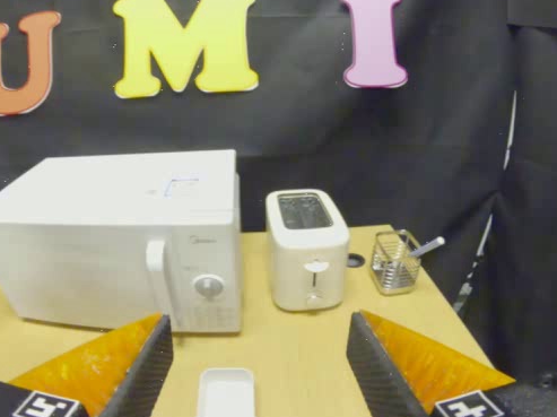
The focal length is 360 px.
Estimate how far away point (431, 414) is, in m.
0.065
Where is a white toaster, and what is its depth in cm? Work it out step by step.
Location: (306, 249)
Endpoints: (270, 252), (348, 247)
Span in the image = sqrt((348 - 270)^2 + (252 - 247)^2) = 78 px
Real span: about 13.1 cm
Depth = focal length * real span / span in the image = 360 * 13.1 / 78 = 60.5 cm
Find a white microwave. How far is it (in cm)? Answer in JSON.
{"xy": [120, 240], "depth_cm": 47.0}
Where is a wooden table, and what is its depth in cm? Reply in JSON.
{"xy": [301, 364], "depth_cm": 49.4}
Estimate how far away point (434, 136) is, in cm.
91.9
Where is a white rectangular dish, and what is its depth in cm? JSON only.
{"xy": [226, 411], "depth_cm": 39.6}
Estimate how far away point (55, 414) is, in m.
0.061
